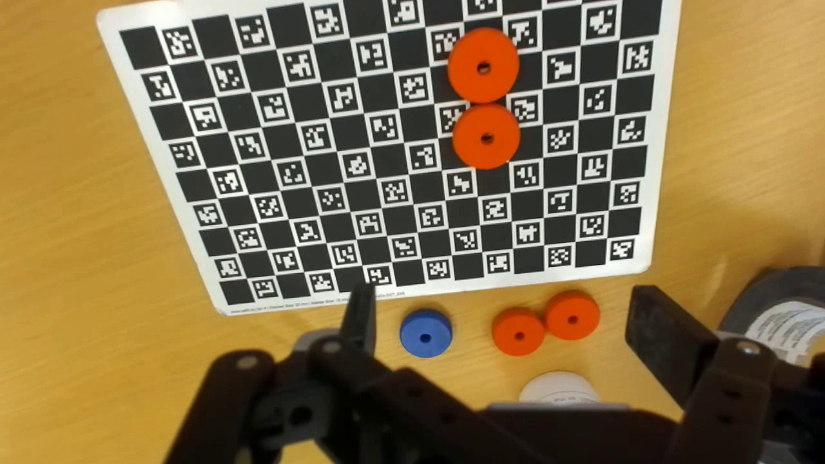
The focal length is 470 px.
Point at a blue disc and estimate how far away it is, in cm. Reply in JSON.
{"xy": [425, 336], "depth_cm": 34.2}
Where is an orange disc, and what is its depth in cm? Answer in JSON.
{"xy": [482, 65], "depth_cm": 24.8}
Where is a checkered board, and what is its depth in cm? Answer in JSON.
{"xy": [299, 107], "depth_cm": 26.6}
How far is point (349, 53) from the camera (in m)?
0.25
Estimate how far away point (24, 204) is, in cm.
31.2
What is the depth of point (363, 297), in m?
0.14
